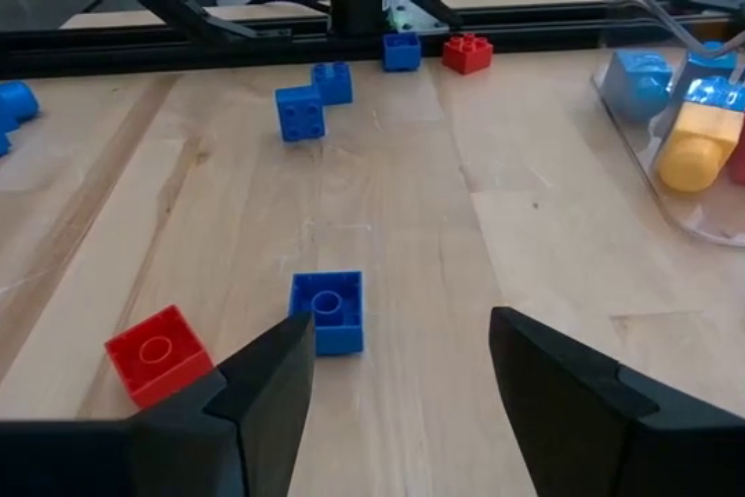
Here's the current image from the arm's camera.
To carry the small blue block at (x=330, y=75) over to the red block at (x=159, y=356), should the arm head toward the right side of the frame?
no

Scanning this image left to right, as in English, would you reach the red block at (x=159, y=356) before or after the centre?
before

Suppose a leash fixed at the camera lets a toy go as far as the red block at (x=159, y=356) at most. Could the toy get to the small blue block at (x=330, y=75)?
no

